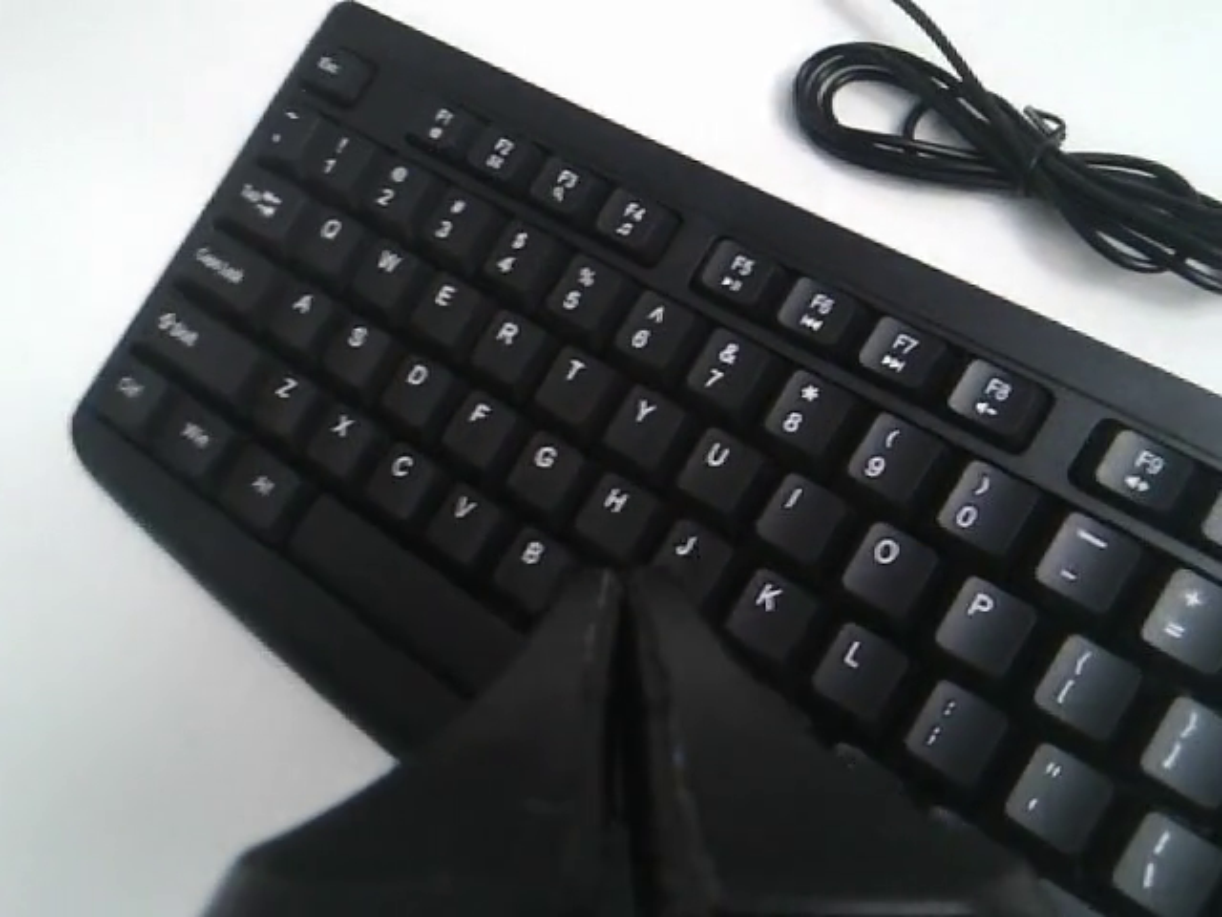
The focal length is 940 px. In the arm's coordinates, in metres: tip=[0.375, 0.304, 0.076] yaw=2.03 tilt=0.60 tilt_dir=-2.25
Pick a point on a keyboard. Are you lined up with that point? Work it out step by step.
Keyboard: at (468, 344)
Spot straight below the gripper: (708, 650)
Offset right in the image ≈ -0.056 m
Offset up in the image ≈ 0.067 m
Image right, in the arm's axes = (cos(yaw), sin(yaw)) = (cos(2.03), sin(2.03)) = (-0.443, 0.896)
Image up, in the arm's axes = (-sin(yaw), cos(yaw)) = (-0.896, -0.443)
Move = offset right * image right + offset up * image up = -0.056 * (-0.443, 0.896) + 0.067 * (-0.896, -0.443) = (-0.035, -0.080) m
Goal = tip + move = (0.375, 0.304) + (-0.035, -0.080) = (0.340, 0.224) m
Distance to move = sqrt((-0.035)^2 + (-0.080)^2) = 0.087 m
Lined up (within 0.02 m)? 0.087 >= 0.02, so no
